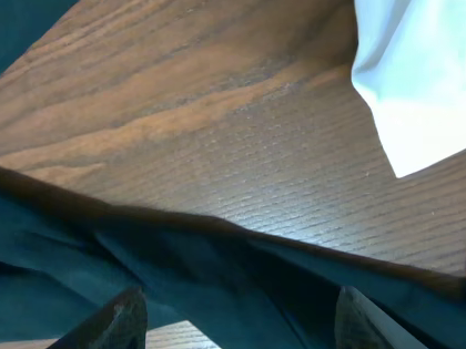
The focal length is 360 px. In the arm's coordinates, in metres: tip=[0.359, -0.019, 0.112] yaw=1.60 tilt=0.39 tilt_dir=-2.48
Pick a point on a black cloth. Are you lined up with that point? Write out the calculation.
Black cloth: at (7, 270)
Where the gripper would land: (291, 217)
Offset right in the image ~ -0.209 m
Offset up in the image ~ -0.052 m
Image right, in the arm's axes = (cos(yaw), sin(yaw)) = (cos(1.60), sin(1.60)) = (-0.029, 1.000)
Image up, in the arm's axes = (-sin(yaw), cos(yaw)) = (-1.000, -0.029)
Move = offset right * image right + offset up * image up = -0.209 * (-0.029, 1.000) + (-0.052) * (-1.000, -0.029) = (0.058, -0.207) m
New position = tip + move = (0.359, -0.019) + (0.058, -0.207) = (0.417, -0.226) m
Length of the move = sqrt(0.058**2 + (-0.207)**2) = 0.215 m
Lined up (within 0.02 m)? 0.215 >= 0.02, so no
